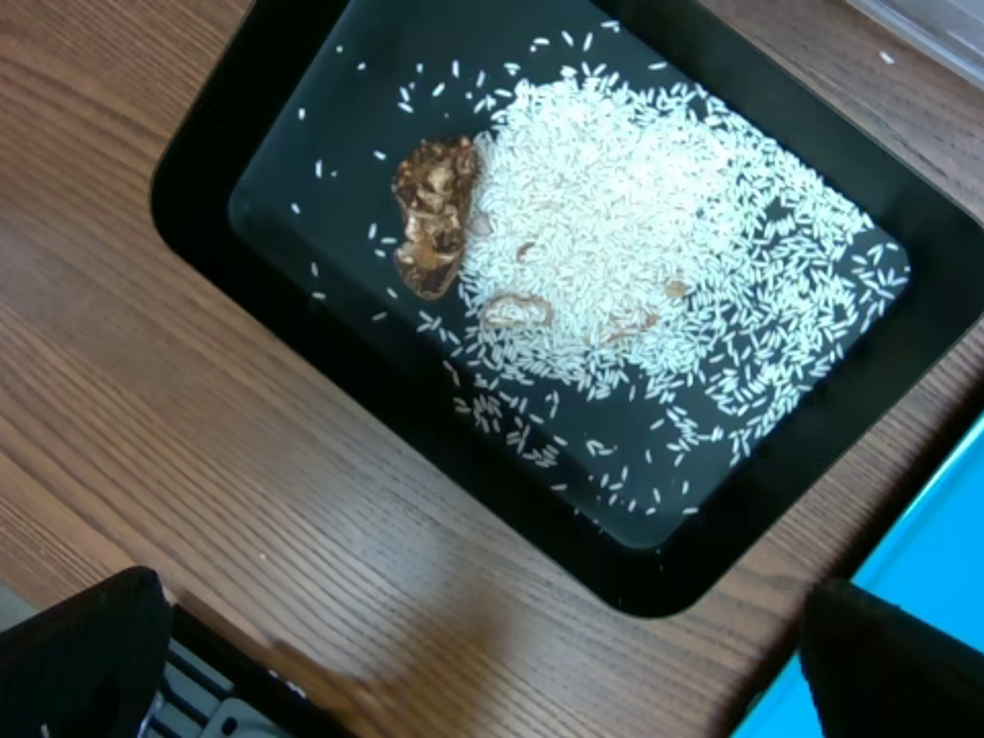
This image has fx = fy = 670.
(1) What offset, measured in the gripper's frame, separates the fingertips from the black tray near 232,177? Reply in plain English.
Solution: To touch the black tray near 232,177, the robot must shift its gripper 11.2 cm to the left, 2.1 cm up and 22.7 cm forward.
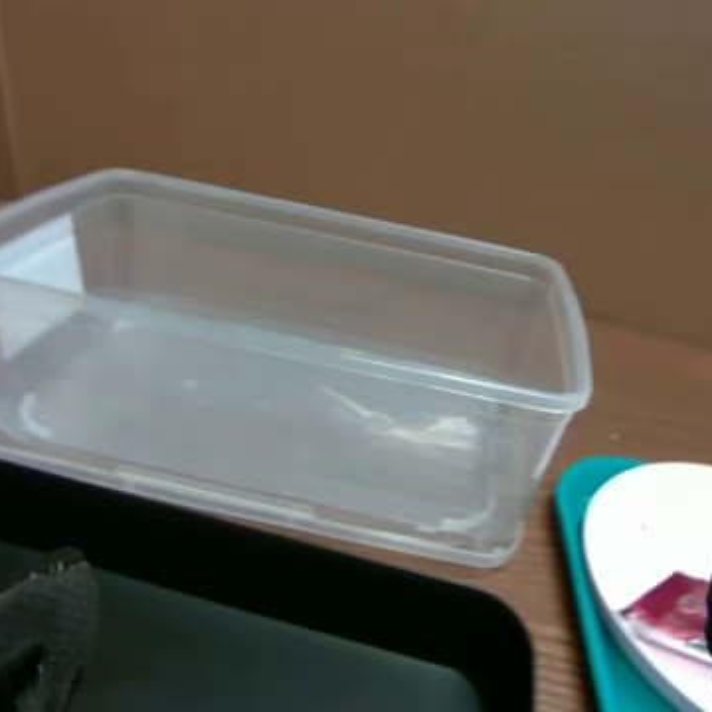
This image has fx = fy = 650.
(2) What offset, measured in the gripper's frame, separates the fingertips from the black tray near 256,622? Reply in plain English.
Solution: To touch the black tray near 256,622, the robot must shift its gripper 6.3 cm to the left, 14.8 cm down and 12.4 cm forward.
